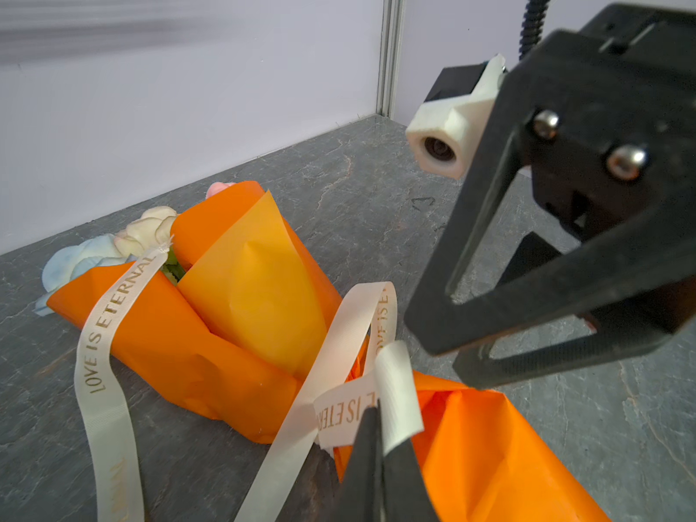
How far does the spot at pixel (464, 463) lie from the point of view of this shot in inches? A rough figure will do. 7 inches
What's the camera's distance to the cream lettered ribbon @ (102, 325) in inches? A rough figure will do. 9 inches
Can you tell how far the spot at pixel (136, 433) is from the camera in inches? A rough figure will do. 10 inches
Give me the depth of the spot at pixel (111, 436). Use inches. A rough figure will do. 10 inches
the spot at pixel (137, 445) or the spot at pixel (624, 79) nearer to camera the spot at pixel (624, 79)
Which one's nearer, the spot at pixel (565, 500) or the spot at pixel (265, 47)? the spot at pixel (565, 500)
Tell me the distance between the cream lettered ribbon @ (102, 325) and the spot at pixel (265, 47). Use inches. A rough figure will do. 19 inches
